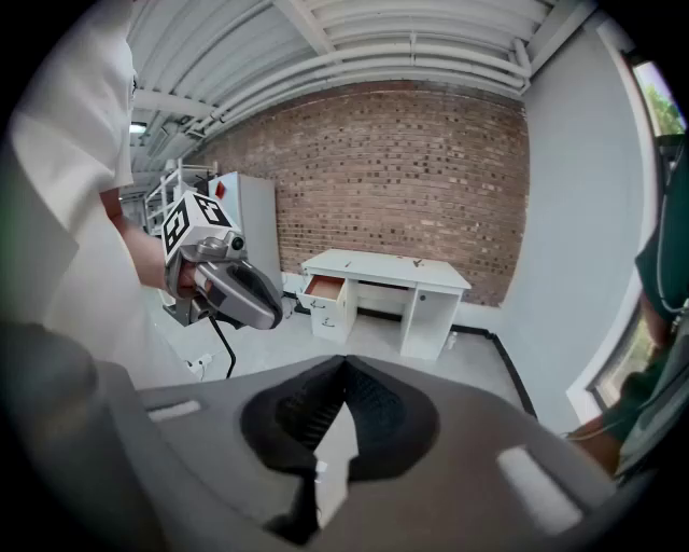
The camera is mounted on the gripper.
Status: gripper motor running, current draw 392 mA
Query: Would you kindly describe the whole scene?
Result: A white desk stands in front of a brick wall in a room with a pale floor and a white ceiling with exposed pipes. On the left, a person in white holds a grey gripper device with black-and-white markers, and part of another person in green is visible on the right. The jaws of the camera's own gripper fill the bottom of the view.
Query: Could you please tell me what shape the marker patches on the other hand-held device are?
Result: Square
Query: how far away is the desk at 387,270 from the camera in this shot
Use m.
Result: 1.17
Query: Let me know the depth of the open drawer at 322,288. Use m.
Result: 1.36
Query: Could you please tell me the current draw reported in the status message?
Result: 392 mA
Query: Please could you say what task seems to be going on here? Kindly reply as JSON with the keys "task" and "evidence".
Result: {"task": "using hand-held grippers, possibly to record a demonstration involving the furniture", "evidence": "a person holds a gripper device with markers, and a piece of furniture ahead has been left partly open"}
